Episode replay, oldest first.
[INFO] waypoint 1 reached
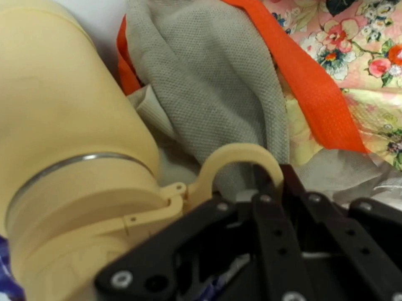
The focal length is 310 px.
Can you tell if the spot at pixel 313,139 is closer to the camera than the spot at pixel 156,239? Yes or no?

No.

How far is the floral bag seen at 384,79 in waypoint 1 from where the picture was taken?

About 0.287 m.

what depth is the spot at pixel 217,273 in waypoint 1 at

About 0.119 m.

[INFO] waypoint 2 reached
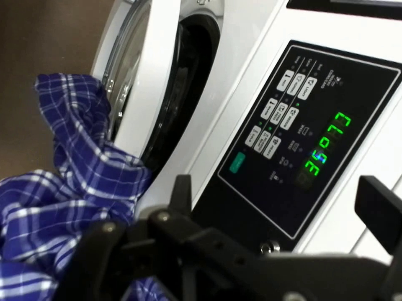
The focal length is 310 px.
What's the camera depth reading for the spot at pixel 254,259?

About 0.086 m.

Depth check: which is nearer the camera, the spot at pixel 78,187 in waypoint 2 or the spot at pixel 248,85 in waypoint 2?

The spot at pixel 248,85 in waypoint 2.

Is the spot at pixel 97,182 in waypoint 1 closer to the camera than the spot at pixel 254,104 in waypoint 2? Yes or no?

Yes.

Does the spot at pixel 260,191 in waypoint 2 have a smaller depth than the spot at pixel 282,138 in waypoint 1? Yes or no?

No.

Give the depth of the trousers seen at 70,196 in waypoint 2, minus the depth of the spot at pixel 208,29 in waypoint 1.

0.206 m.

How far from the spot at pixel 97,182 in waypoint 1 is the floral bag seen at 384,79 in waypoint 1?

About 0.284 m.

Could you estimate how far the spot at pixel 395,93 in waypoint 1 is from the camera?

About 0.226 m.

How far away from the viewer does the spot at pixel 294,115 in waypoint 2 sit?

About 0.315 m.

